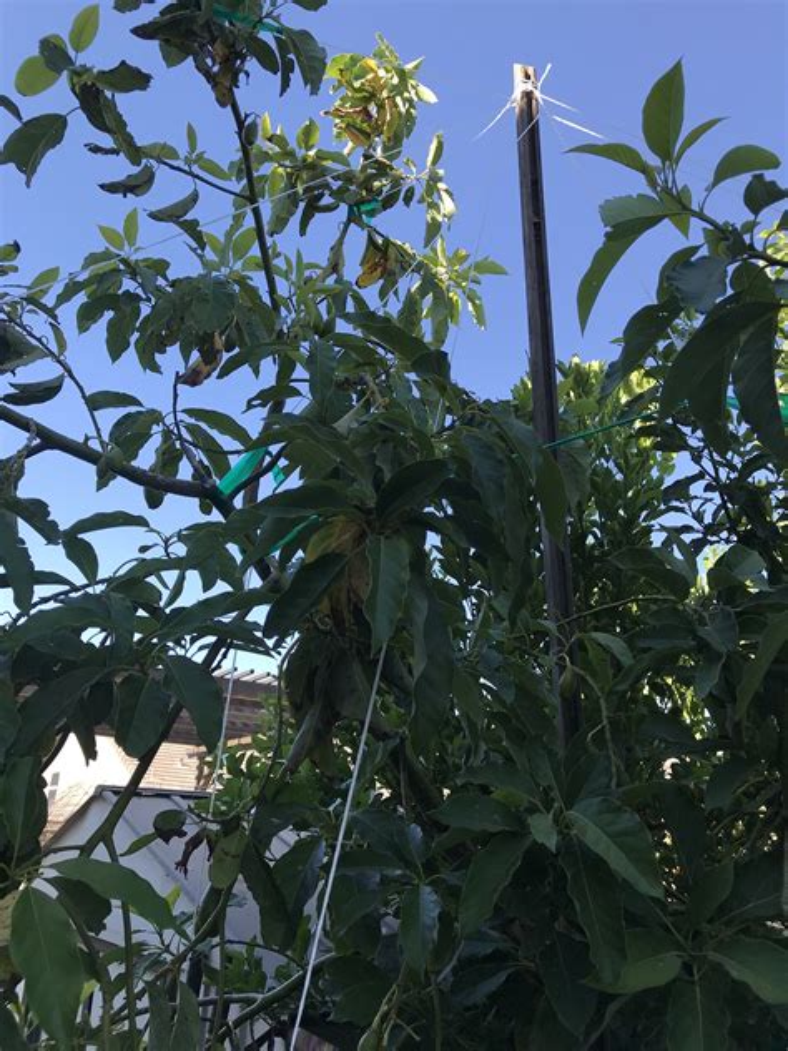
In terms of distance to the camera, which is greater: the green ribbon on branch near 248,471 or the dark metal pole near 544,375?
a: the green ribbon on branch b: the dark metal pole
-> b
Between the white wire near 336,855 and the green plastic plant tie near 597,429, which is further from where the shot was taken?
a: the green plastic plant tie b: the white wire
-> a
